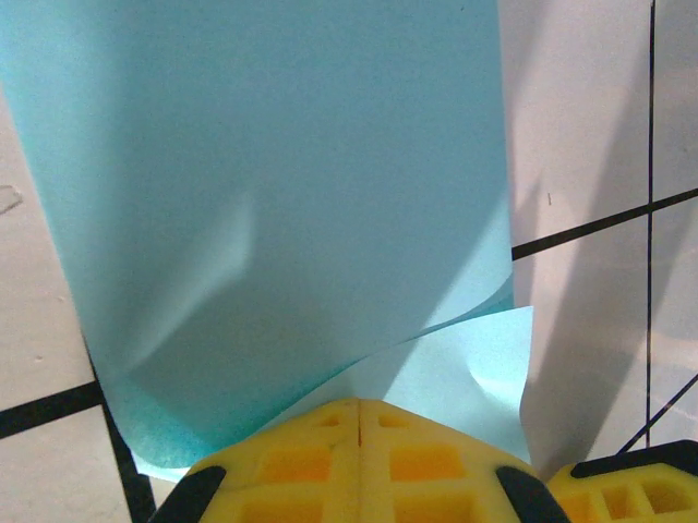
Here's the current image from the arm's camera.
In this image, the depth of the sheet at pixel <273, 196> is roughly 8 centimeters.
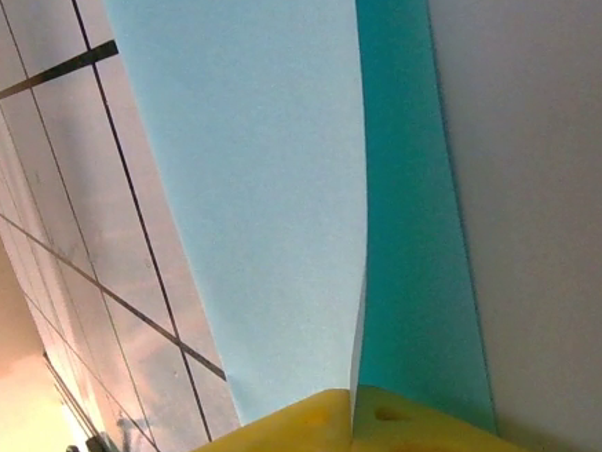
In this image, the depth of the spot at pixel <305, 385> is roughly 12 centimeters.
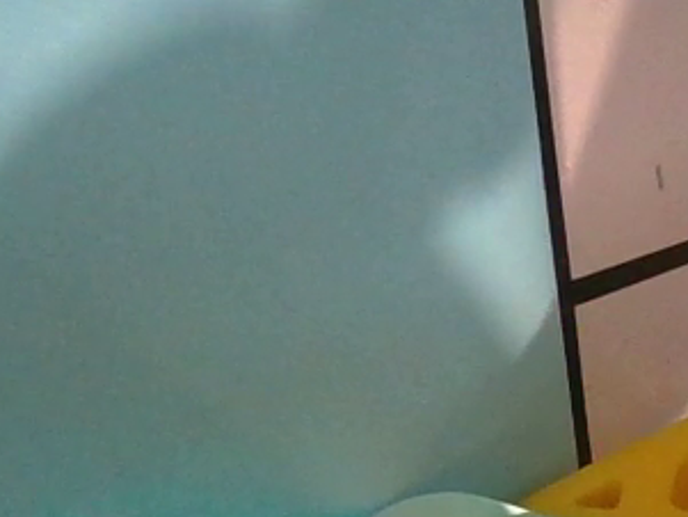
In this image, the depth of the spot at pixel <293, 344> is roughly 11 centimeters.
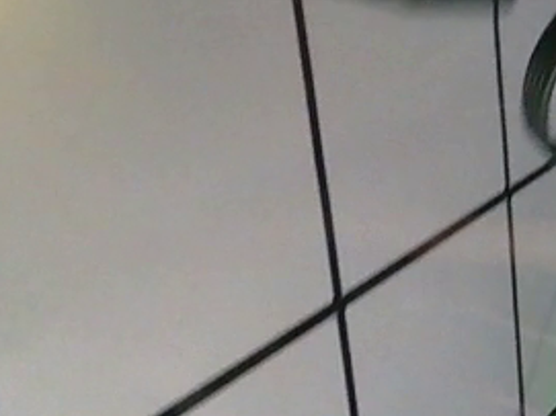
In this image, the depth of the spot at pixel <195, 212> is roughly 17 centimeters.
